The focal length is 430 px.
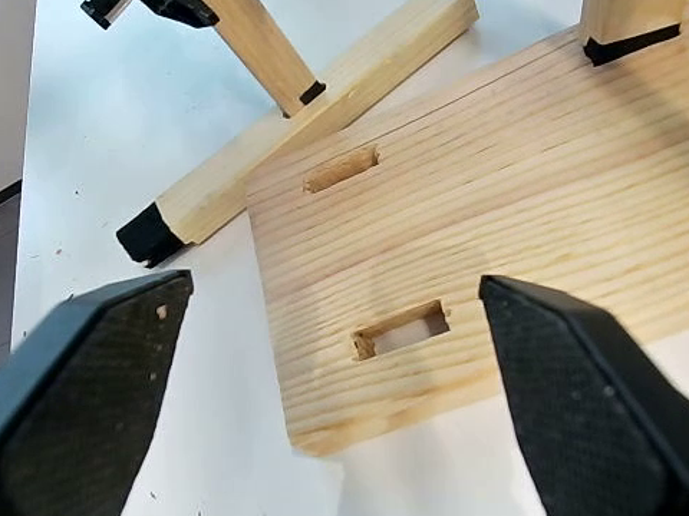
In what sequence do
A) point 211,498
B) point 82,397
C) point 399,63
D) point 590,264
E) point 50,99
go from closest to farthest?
point 82,397
point 590,264
point 211,498
point 399,63
point 50,99

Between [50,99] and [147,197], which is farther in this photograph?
[50,99]

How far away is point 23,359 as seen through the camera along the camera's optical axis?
0.065m

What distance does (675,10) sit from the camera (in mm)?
166

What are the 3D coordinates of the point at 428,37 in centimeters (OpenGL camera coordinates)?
(4.6, 12.1, -23.7)

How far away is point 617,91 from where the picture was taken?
0.171 meters

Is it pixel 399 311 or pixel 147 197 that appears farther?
pixel 147 197

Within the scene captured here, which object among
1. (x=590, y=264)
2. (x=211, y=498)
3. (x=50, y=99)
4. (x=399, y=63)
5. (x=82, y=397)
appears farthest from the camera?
(x=50, y=99)

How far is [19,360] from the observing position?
6.4cm

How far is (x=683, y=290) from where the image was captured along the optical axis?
0.134 metres

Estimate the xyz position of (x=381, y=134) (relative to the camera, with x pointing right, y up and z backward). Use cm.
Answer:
(1.7, 5.9, -20.5)

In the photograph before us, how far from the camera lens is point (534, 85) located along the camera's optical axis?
0.186 m

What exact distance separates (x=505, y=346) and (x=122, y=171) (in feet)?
0.921

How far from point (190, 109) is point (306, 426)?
0.234 m

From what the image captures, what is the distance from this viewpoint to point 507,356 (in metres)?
0.091

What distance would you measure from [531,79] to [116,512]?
0.673 ft

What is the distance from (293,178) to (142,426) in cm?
14.8

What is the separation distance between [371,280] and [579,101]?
11.2cm

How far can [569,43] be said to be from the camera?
0.623 feet

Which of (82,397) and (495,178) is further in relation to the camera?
(495,178)

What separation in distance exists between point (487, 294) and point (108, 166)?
0.940 ft

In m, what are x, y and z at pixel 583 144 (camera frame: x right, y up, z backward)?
(0.092, 0.044, -0.166)

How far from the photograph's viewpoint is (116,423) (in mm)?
75
